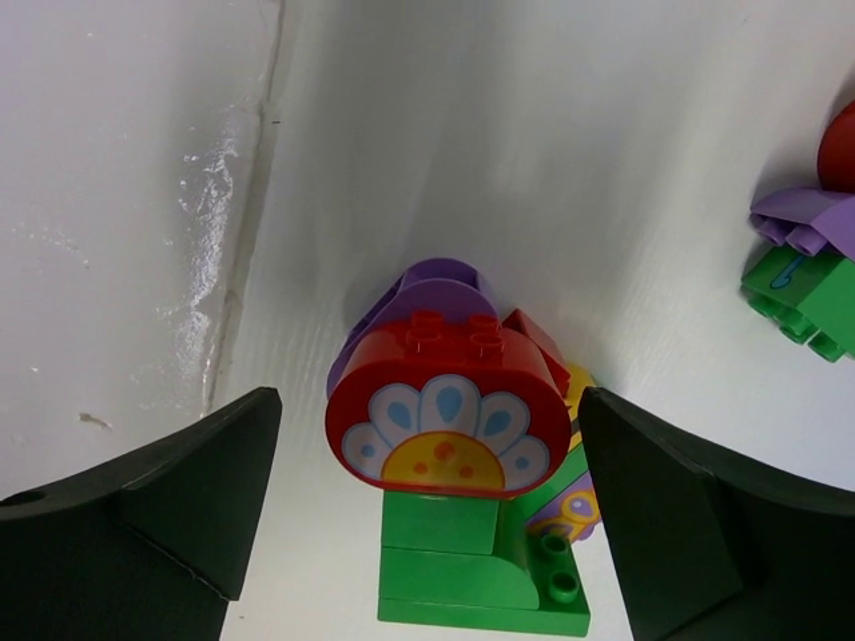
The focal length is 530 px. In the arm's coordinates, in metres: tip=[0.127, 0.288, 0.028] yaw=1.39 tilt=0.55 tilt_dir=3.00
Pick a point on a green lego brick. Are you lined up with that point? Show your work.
Green lego brick: at (420, 521)
Spot straight below the gripper: (427, 403)
Error right in the picture ≈ -0.002 m
Error up in the picture ≈ -0.030 m
Picture right, in the arm's axes = (cos(yaw), sin(yaw)) = (cos(1.39), sin(1.39)) = (0.180, 0.984)
Picture up, in the arm's axes = (-sin(yaw), cos(yaw)) = (-0.984, 0.180)
Move = error right × picture right + error up × picture up = -0.002 × (0.180, 0.984) + (-0.030) × (-0.984, 0.180) = (0.029, -0.007) m
New position = tip + move = (0.127, 0.288) + (0.029, -0.007) = (0.156, 0.281) m
Distance to move = √(0.029² + (-0.007)²) = 0.030 m
Lined up (within 0.02 m)? 0.030 ≥ 0.02, so no
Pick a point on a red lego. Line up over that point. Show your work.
Red lego: at (444, 407)
Spot straight below the gripper: (427, 403)
Error right in the picture ≈ 0.005 m
Error up in the picture ≈ 0.006 m
Picture right, in the arm's axes = (cos(yaw), sin(yaw)) = (cos(1.39), sin(1.39)) = (0.180, 0.984)
Picture up, in the arm's axes = (-sin(yaw), cos(yaw)) = (-0.984, 0.180)
Move = error right × picture right + error up × picture up = 0.005 × (0.180, 0.984) + 0.006 × (-0.984, 0.180) = (-0.005, 0.006) m
New position = tip + move = (0.127, 0.288) + (-0.005, 0.006) = (0.122, 0.294) m
Distance to move = √((-0.005)² + 0.006²) = 0.008 m
Lined up already (within 0.02 m)? 0.008 < 0.02, so yes
